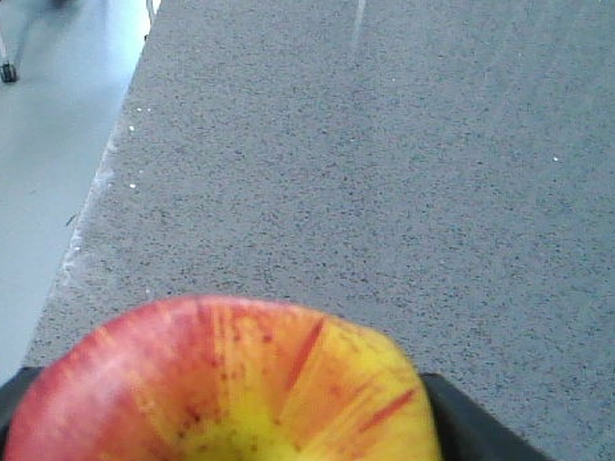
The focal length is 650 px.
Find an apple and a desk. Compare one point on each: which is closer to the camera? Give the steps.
Apple: pixel (230, 448), depth ≈ 8.9 cm
Desk: pixel (409, 157), depth ≈ 67.3 cm
Comparison: 8.9 < 67.3
Answer: apple
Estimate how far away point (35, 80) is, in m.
2.18
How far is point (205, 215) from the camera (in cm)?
60.8
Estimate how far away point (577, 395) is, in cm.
49.5
